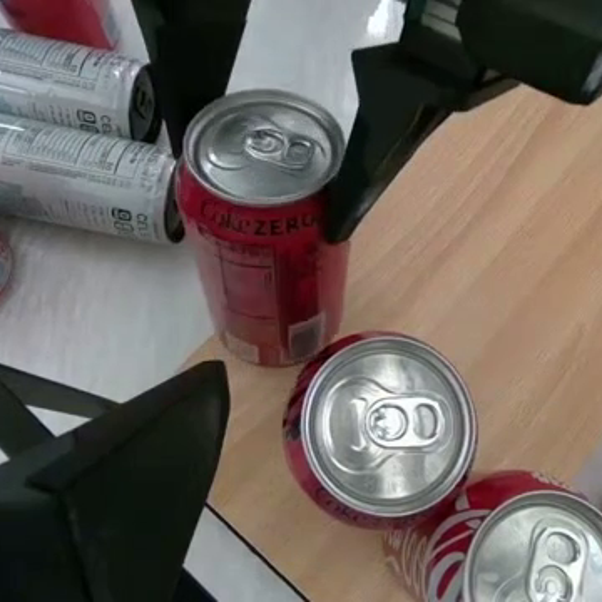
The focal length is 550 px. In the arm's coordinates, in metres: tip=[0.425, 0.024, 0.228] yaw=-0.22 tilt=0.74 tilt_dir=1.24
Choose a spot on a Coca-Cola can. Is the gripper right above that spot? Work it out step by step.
Coca-Cola can: at (380, 410)
Where the gripper would land: (388, 435)
Error right in the picture ≈ -0.002 m
Error up in the picture ≈ 0.008 m
Picture right, in the arm's axes = (cos(yaw), sin(yaw)) = (cos(-0.22), sin(-0.22)) = (0.976, -0.218)
Picture up, in the arm's axes = (-sin(yaw), cos(yaw)) = (0.218, 0.976)
Move = error right × picture right + error up × picture up = -0.002 × (0.976, -0.218) + 0.008 × (0.218, 0.976) = (0.000, 0.008) m
Goal = tip + move = (0.425, 0.024) + (0.000, 0.008) = (0.425, 0.032) m
Distance to move = √(0.000² + 0.008²) = 0.008 m
Lined up (within 0.02 m)? 0.008 < 0.02, so yes
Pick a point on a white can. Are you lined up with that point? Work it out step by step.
White can: at (64, 176)
Where the gripper would land: (388, 435)
Error right in the picture ≈ -0.166 m
Error up in the picture ≈ 0.149 m
Picture right, in the arm's axes = (cos(yaw), sin(yaw)) = (cos(-0.22), sin(-0.22)) = (0.976, -0.218)
Picture up, in the arm's axes = (-sin(yaw), cos(yaw)) = (0.218, 0.976)
Move = error right × picture right + error up × picture up = -0.166 × (0.976, -0.218) + 0.149 × (0.218, 0.976) = (-0.130, 0.182) m
Goal = tip + move = (0.425, 0.024) + (-0.130, 0.182) = (0.295, 0.206) m
Distance to move = √((-0.130)² + 0.182²) = 0.224 m
Lined up (within 0.02 m)? 0.224 ≥ 0.02, so no
